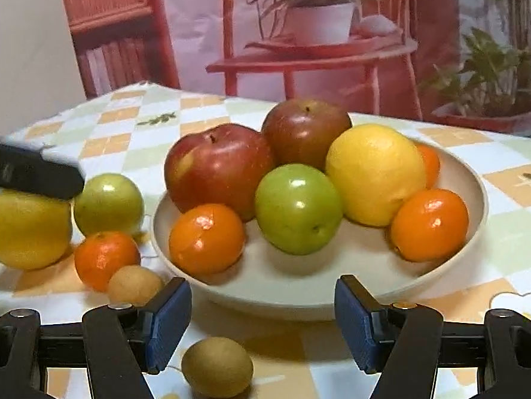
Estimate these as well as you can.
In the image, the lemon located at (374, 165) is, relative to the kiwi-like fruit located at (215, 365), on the right.
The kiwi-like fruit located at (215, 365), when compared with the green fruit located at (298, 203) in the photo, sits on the left.
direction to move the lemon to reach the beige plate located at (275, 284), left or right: left
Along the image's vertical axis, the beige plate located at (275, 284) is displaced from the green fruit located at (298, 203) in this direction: down.
